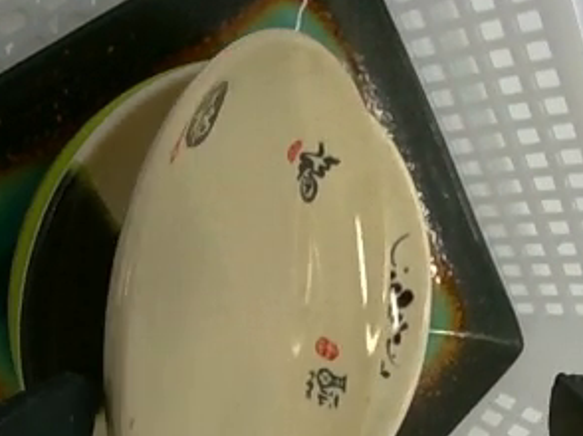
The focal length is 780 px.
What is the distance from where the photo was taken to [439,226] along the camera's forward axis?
0.296 metres

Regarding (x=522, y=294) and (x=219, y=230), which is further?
(x=522, y=294)

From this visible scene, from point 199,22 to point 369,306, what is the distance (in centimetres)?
10.0

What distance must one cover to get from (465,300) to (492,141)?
0.223ft

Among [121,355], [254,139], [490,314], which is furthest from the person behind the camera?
[490,314]

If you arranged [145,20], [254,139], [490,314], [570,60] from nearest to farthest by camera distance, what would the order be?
[254,139], [145,20], [570,60], [490,314]

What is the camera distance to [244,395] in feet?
0.557

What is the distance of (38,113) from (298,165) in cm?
7.8

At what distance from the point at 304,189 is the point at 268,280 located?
23 millimetres

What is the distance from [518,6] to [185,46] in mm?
104

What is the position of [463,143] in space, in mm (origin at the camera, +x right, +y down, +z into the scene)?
(64, -28, 291)

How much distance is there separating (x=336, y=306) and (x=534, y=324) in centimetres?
16.6

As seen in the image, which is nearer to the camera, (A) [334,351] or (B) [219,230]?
(B) [219,230]

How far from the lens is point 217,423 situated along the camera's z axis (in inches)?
6.46

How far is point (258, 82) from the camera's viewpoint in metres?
0.172

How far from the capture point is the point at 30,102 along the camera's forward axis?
8.33 inches

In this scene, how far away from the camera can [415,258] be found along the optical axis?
210 mm

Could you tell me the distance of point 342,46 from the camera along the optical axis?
265 mm

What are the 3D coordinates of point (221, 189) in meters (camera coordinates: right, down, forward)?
(-0.014, -0.006, 0.164)

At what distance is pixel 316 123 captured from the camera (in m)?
0.184

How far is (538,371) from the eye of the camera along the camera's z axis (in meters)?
0.322

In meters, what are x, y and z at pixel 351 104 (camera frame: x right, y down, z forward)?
(0.015, -0.027, 0.193)

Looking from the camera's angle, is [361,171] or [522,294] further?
[522,294]
